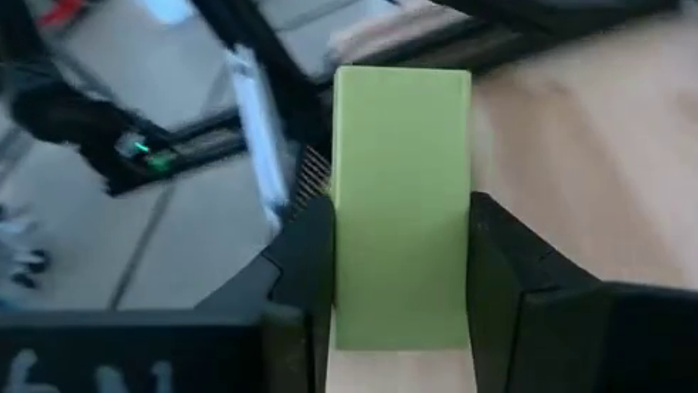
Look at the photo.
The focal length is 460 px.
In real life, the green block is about 57 millimetres long.
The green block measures 27 millimetres across.
